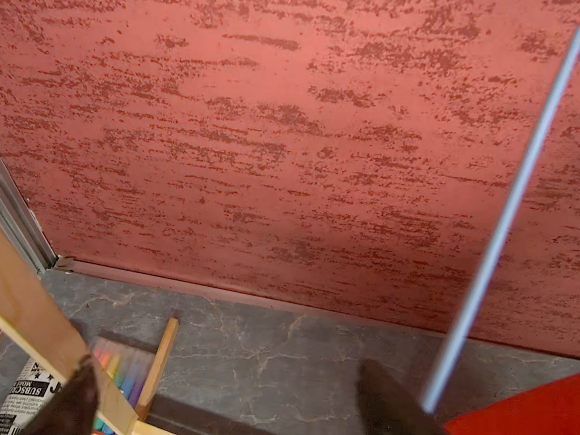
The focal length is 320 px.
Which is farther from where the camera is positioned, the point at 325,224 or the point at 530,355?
the point at 530,355

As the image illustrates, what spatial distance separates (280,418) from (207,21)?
43.8 centimetres

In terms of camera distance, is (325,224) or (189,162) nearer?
(189,162)

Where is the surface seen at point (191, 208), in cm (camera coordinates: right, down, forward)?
(-13.3, -1.1, 41.4)

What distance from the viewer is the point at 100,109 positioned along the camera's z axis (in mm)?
313

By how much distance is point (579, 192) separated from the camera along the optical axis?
1.191ft

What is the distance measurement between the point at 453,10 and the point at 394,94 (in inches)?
2.60

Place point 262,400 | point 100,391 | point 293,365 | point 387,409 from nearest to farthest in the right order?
point 387,409 → point 100,391 → point 262,400 → point 293,365

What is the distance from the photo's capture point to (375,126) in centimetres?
31.7

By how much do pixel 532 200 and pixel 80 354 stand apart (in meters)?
0.429

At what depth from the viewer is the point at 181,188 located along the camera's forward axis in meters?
0.389

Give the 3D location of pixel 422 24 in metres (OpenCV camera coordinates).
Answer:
(0.096, -0.135, 0.255)

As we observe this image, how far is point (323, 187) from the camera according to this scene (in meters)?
0.375

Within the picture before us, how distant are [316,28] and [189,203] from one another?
24.9cm

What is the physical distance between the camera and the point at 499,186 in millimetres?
362

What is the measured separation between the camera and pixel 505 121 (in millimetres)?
311

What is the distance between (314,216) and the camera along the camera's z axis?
0.410 metres
